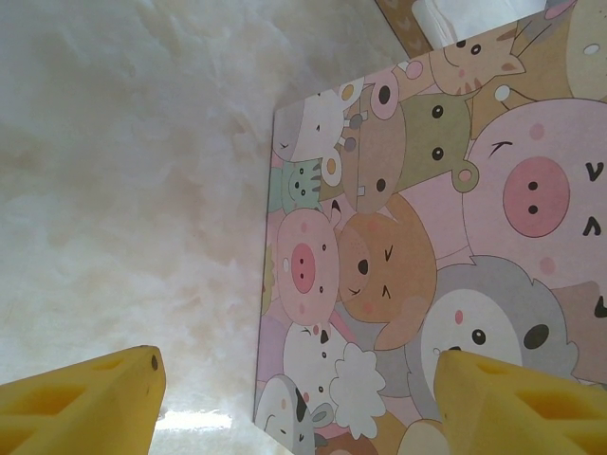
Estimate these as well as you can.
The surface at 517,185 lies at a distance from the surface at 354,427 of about 13.3 centimetres.
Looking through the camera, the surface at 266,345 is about 24.0 centimetres away.
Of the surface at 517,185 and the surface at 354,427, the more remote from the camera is the surface at 354,427.
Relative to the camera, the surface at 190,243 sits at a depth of 21.4 centimetres.
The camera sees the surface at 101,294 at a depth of 18.5 centimetres.
